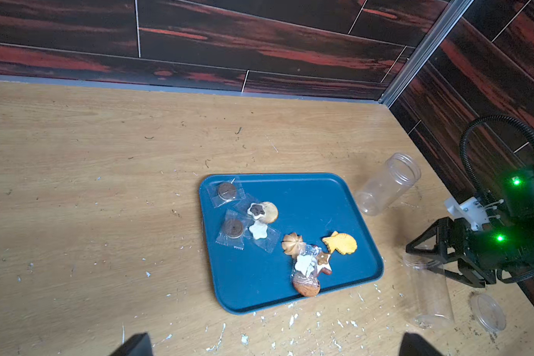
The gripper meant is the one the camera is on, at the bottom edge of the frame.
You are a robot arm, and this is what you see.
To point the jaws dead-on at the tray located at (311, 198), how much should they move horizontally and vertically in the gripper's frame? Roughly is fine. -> right by 8 cm, down by 14 cm
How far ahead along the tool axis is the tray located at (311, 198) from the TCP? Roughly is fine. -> 39 cm
